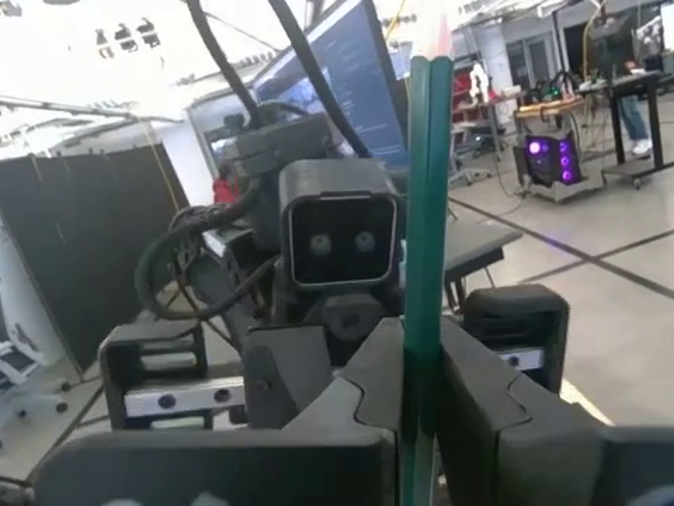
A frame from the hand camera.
Q1. in the picture how much farther away point (65,405) is than the thin green pencil at (421,211)
[1] 3.23 meters
[2] 1.82 meters
[3] 1.02 meters
[4] 0.58 meters
A1. 1

Q2. camera to point (534,222) distance pls
[1] 2.64 meters
[2] 4.01 meters
[3] 1.74 meters
A2. 2

Q3. Estimate the distance from the camera to point (14,28).
[1] 2.47 meters
[2] 3.82 meters
A3. 2

Q4. What depth would a depth sensor at the camera report for point (59,329)?
[1] 1.84 meters
[2] 3.66 meters
A4. 2

Q5. Which one's further back, point (41,128) or point (553,124)?
[1] point (41,128)
[2] point (553,124)
A5. 2

Q6. Does point (473,406) lie beyond 0.1 meters of the camera?
[1] Yes
[2] No
A6. 2

Q7. I'd like to know the distance between the thin green pencil at (421,211) and point (553,124).
[1] 3.42 meters
[2] 5.20 meters
A7. 2

Q8. Distance of point (473,406) relative to point (59,329)?
[1] 2.00 meters
[2] 4.23 meters
A8. 2

